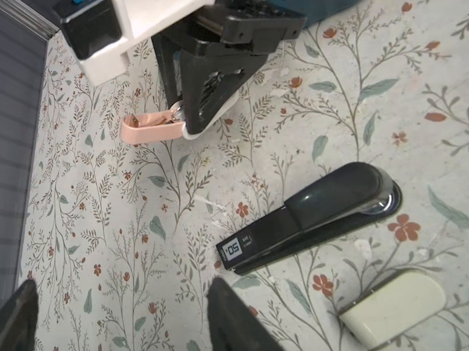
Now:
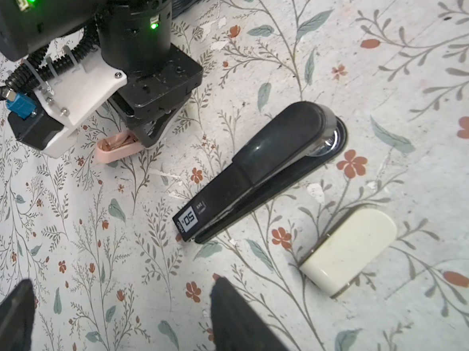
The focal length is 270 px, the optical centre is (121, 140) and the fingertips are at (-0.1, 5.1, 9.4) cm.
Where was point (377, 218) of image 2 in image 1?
[425, 284]
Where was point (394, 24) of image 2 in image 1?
[462, 102]
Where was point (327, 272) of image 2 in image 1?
[368, 326]
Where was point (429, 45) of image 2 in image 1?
out of view
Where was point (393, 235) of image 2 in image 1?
[441, 303]
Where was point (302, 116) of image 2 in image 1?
[359, 176]
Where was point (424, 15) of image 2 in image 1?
out of view
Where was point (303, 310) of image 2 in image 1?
out of view
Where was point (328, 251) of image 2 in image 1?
[371, 305]
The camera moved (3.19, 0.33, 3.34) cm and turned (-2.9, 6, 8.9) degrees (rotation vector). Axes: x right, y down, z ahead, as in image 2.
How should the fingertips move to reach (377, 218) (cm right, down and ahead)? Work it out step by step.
In image 1: (425, 284)
Lens distortion: small
Corrected for the turn = (425, 284) rotated by (2.9, -6, -8.9) degrees = (377, 213)
Disparity in y = 213 - 218 = -5 px, too small to triangulate
Depth ≈ 15.9 cm
Right of the camera ≈ 15.1 cm
Down from the camera ≈ 4.3 cm
Offset = (right, down, depth) - fingertips = (15.1, 4.3, 15.9) - (-0.1, 5.1, 9.4) = (15.2, -0.8, 6.5) cm
Between the fingers? no
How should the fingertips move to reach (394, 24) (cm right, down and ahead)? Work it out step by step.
In image 1: (462, 102)
Lens distortion: small, but non-square pixels can throw off triangulation
Depth ≈ 19.8 cm
Right of the camera ≈ 20.1 cm
Down from the camera ≈ -8.0 cm
Offset = (right, down, depth) - fingertips = (20.1, -8.0, 19.8) - (-0.1, 5.1, 9.4) = (20.2, -13.1, 10.4) cm
Between the fingers? no
